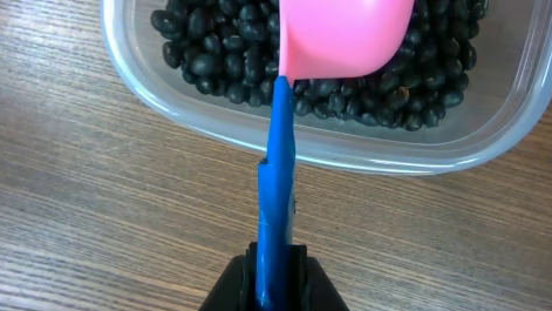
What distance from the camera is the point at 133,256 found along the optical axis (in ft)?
0.724

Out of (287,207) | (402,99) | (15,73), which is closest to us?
(287,207)

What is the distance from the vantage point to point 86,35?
0.666 feet

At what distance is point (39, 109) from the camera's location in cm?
21.0

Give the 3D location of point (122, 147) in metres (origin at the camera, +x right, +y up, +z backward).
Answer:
(-0.085, 0.005, -0.211)

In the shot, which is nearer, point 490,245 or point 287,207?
point 287,207

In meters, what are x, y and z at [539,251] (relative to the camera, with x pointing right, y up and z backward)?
(0.146, -0.053, -0.211)

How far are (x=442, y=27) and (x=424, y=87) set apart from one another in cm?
2.7

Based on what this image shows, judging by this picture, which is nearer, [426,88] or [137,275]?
[426,88]

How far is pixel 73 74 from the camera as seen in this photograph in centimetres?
20.6

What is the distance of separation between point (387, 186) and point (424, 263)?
4.9 centimetres

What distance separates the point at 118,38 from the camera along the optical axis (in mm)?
130

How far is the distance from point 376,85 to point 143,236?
152 millimetres

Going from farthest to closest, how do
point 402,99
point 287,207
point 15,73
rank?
1. point 15,73
2. point 402,99
3. point 287,207

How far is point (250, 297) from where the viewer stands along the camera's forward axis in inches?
3.09

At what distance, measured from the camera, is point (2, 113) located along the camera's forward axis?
0.211m

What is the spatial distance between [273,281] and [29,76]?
20.0 centimetres

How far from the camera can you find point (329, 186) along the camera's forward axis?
8.28 inches

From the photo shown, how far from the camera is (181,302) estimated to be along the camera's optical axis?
8.80 inches

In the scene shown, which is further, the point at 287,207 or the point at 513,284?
the point at 513,284

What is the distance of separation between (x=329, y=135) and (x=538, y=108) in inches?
2.83

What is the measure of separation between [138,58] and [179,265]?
5.14 inches

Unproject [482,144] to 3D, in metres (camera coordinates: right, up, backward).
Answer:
(0.072, 0.004, -0.132)
